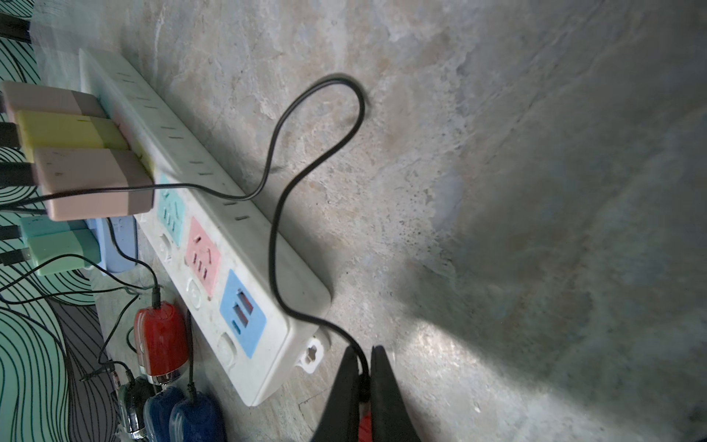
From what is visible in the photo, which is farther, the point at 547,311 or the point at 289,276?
the point at 289,276

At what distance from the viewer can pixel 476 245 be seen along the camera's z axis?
0.297 feet

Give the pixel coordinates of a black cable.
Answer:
(273, 251)

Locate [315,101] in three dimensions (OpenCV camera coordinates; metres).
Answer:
(-0.021, -0.053, 0.121)

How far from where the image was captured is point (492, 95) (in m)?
0.082

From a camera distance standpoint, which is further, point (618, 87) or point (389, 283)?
point (389, 283)

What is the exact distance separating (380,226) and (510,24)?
0.078m

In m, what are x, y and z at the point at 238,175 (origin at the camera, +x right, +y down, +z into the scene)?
(-0.081, -0.026, 0.165)

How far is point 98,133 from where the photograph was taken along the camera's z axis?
17.1 centimetres

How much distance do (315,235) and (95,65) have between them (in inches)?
9.33

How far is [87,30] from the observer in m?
0.288

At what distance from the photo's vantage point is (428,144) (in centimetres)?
9.5

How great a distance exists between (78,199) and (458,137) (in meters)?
0.204

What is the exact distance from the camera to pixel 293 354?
0.128 metres

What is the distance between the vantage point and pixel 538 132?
7.7 centimetres

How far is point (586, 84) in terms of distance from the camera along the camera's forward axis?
69mm

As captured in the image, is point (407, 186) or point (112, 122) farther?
point (112, 122)
